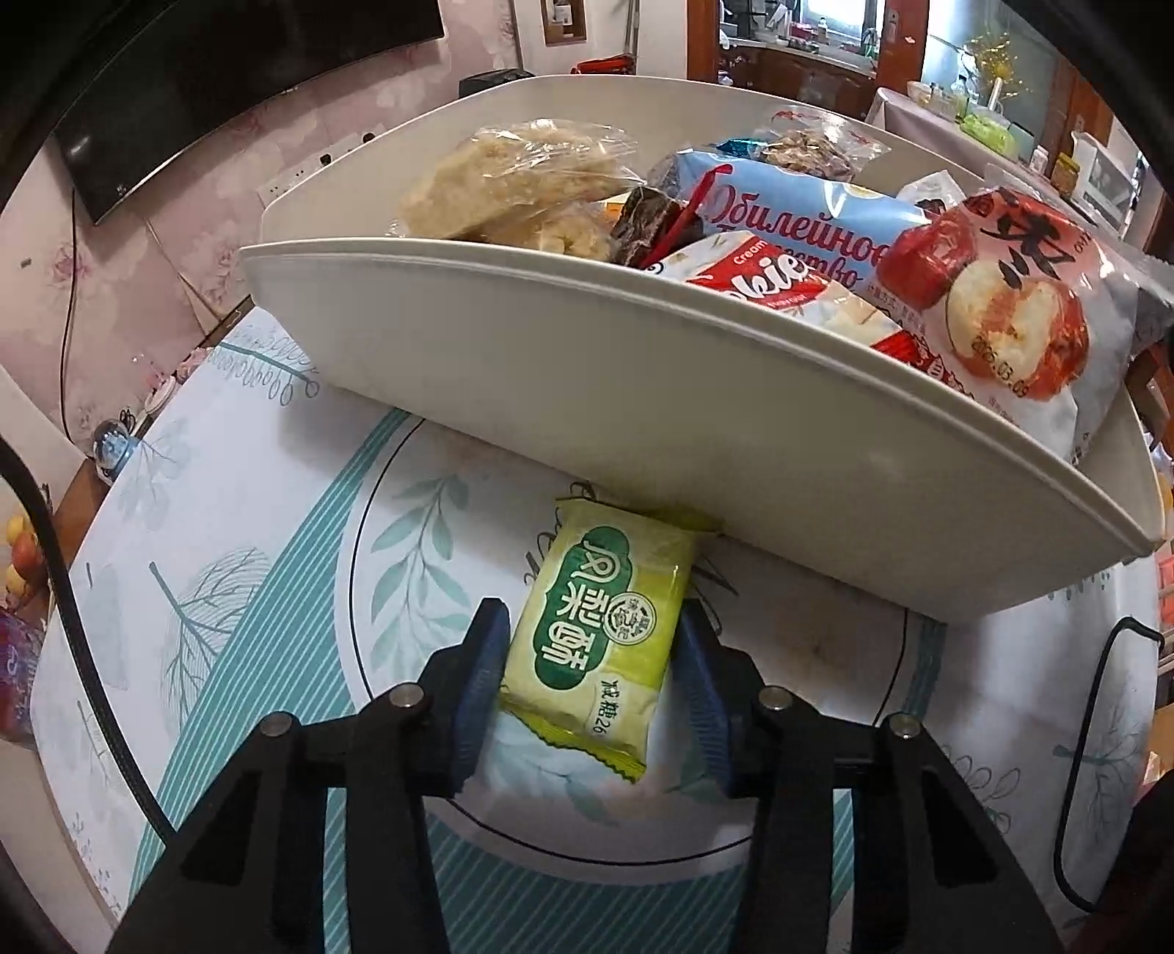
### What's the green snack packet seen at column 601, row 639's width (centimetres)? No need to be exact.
4 centimetres

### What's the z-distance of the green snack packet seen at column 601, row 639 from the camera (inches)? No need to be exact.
4 inches

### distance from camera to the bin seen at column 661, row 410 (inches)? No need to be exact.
4 inches

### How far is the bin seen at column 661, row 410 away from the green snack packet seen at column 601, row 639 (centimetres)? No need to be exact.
6 centimetres

